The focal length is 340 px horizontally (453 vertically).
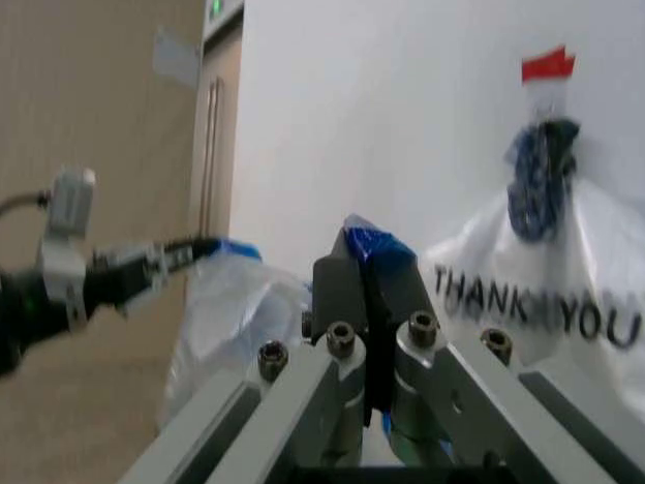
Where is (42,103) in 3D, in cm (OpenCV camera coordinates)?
(-141.5, -52.4, 168.0)

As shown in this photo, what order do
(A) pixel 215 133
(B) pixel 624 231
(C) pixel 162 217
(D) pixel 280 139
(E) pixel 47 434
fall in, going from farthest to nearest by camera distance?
1. (A) pixel 215 133
2. (C) pixel 162 217
3. (E) pixel 47 434
4. (D) pixel 280 139
5. (B) pixel 624 231

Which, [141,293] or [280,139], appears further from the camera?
[280,139]

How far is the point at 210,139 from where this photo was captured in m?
3.574

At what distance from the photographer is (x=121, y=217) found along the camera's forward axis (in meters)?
1.937

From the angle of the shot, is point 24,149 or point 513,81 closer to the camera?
point 513,81

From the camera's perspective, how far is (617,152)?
0.384 meters

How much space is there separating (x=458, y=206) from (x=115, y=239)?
198.6 cm

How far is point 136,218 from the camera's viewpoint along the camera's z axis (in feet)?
6.550

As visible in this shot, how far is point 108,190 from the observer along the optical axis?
6.180ft

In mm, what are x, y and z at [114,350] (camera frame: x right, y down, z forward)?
(-1181, 459, 1885)

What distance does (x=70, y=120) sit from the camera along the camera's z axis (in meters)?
1.758

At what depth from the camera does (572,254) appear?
14.67 inches

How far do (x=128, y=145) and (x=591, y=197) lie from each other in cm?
217.6

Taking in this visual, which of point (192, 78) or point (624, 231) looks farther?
point (192, 78)

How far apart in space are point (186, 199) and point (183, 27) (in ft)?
2.744

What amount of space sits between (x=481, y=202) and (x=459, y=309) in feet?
0.399

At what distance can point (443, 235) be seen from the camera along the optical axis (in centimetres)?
51.9

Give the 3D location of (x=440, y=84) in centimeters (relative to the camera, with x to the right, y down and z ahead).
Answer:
(19.2, -19.2, 54.6)

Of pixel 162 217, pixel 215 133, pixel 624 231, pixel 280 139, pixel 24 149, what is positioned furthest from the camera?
pixel 215 133

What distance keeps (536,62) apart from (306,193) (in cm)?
45.2

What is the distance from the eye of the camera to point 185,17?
2.184m

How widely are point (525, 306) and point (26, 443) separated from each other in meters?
1.422
